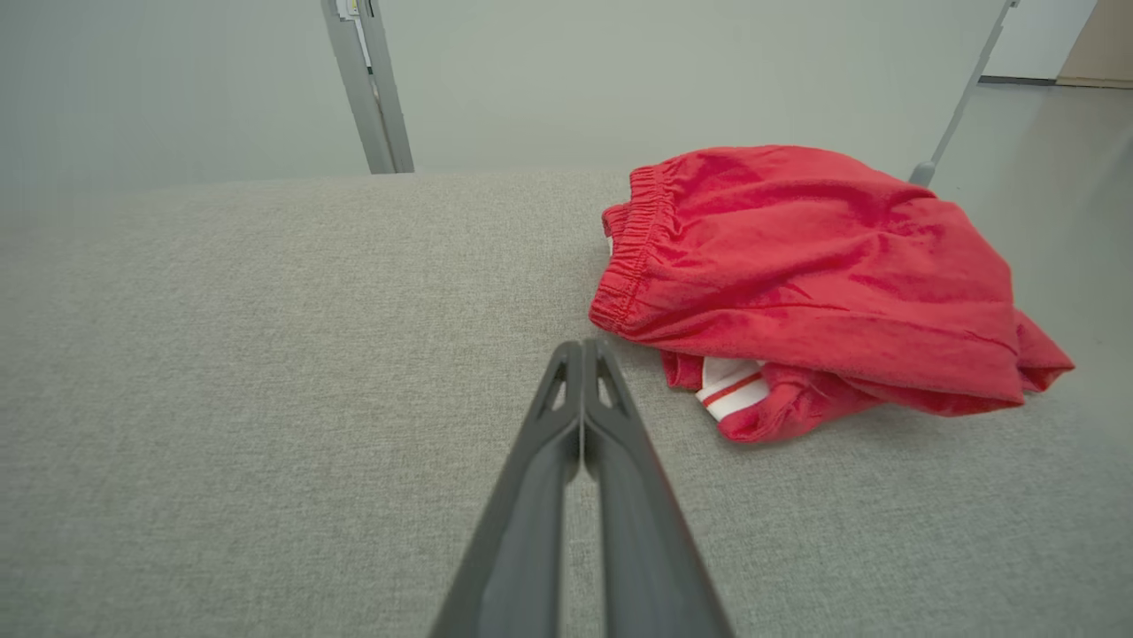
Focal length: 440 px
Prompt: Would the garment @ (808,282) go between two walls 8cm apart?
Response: no

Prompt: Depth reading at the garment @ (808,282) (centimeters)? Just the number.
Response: 19.3

